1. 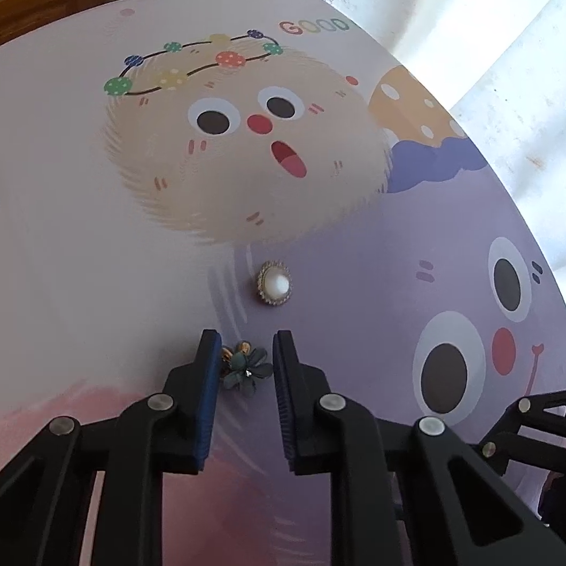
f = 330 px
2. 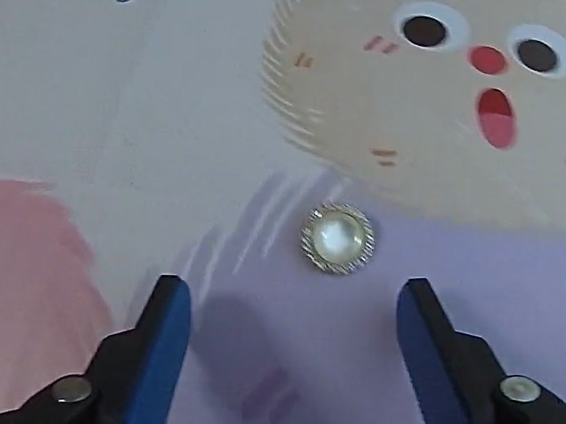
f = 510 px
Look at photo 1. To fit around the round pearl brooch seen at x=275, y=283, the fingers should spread 1.6 cm.
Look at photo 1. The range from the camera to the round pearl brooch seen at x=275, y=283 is 14.2 cm.
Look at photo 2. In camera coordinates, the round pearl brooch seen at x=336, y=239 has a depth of 13.8 cm.
